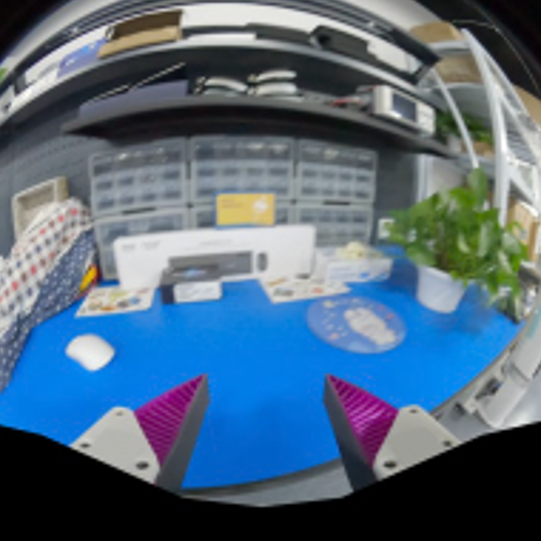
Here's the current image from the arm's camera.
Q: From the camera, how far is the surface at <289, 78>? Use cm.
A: 51.0 centimetres.
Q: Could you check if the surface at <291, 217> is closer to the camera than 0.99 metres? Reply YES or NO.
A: YES.
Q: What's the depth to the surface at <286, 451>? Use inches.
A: 9.3 inches.
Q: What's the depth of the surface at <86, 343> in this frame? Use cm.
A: 33.6 centimetres.
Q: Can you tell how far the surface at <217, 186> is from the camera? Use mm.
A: 617 millimetres.
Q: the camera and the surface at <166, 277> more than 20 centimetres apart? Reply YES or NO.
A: YES.
